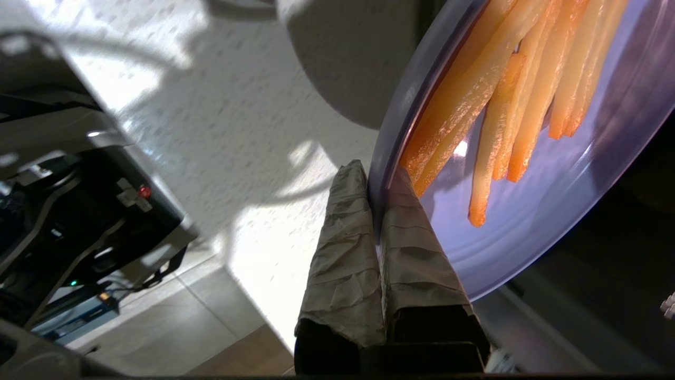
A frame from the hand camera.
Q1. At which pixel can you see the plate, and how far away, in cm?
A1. [553, 211], 22.2 cm

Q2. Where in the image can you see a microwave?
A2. Can't see any microwave.

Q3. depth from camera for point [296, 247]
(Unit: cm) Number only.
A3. 29.3

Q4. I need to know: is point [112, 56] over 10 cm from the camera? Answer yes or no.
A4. Yes.

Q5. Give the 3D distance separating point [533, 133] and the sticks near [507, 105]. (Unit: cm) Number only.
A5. 2.5

